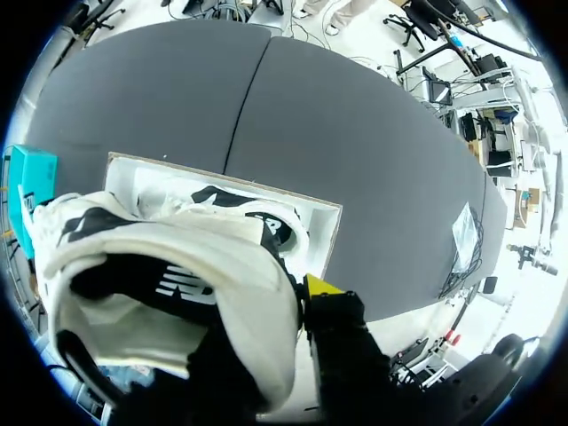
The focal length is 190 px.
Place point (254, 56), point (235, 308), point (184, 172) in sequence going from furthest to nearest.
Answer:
1. point (254, 56)
2. point (184, 172)
3. point (235, 308)

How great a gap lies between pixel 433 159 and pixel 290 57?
502 mm

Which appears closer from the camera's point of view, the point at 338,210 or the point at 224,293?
the point at 224,293

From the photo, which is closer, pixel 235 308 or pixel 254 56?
pixel 235 308

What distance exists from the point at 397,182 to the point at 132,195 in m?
0.60

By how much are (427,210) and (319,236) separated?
1.317 feet

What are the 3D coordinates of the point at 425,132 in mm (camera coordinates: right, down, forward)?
(422, -234, 423)

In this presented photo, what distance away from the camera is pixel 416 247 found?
45.5 centimetres

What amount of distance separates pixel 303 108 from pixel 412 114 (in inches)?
13.61

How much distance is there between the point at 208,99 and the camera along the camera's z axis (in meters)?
0.29

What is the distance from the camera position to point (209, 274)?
72 millimetres

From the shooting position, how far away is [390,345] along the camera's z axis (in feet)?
5.56

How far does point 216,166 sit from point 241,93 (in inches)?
6.05

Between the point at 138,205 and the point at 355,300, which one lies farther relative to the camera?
the point at 138,205

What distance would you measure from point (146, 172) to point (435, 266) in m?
0.88

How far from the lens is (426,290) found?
1.663ft

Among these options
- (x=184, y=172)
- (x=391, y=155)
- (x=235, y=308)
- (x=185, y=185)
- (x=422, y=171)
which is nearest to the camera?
(x=235, y=308)

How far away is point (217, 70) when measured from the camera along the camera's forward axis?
288 mm

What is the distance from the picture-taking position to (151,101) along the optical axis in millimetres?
264

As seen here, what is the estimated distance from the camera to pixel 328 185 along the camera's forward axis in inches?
14.49

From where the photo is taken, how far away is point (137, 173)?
0.28 m

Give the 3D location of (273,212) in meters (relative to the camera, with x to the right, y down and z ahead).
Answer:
(-0.020, 0.005, 0.265)

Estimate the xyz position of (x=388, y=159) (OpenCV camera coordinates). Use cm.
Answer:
(24.4, -12.0, 39.6)
